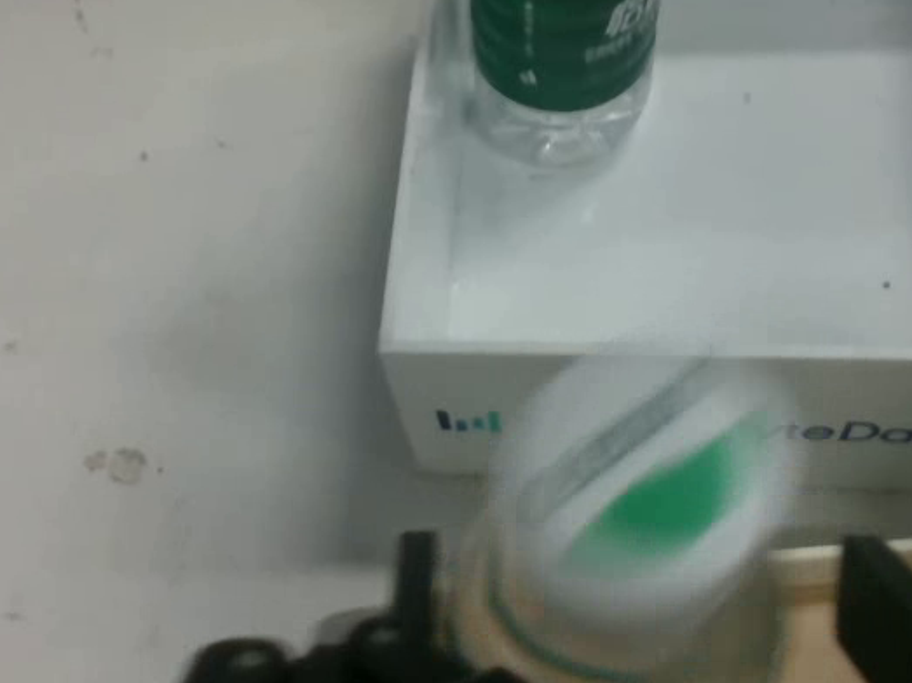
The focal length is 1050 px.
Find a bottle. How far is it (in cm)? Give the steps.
Position in the image: (562, 33)
Endpoints: (476, 66), (651, 66)
Apparent span = 651 - 476 = 175 px
True span: about 5.7 cm
Distance = focal length * true span / apparent span = 1050 * 5.7 / 175 = 34.2 cm
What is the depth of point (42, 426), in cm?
35.3
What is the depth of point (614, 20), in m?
0.32
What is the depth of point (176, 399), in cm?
35.2
